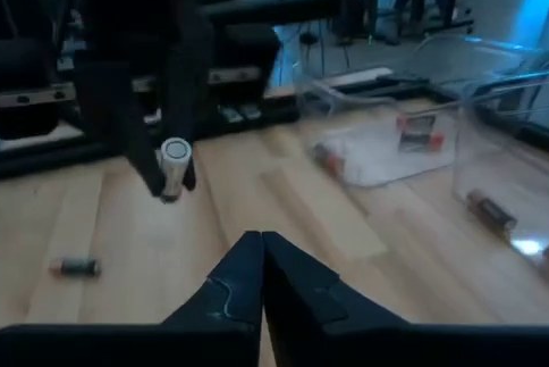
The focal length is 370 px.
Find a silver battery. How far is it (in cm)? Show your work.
Position in the image: (176, 149)
Opposite edges: (175, 138), (175, 199)
Apparent size = 199 - 138 = 61 px
True size: about 3.2 cm
Depth = focal length * true size / apparent size = 370 * 3.2 / 61 = 19.4 cm
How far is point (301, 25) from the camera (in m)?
0.90
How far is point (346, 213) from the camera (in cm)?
37.6
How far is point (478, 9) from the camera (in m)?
4.58
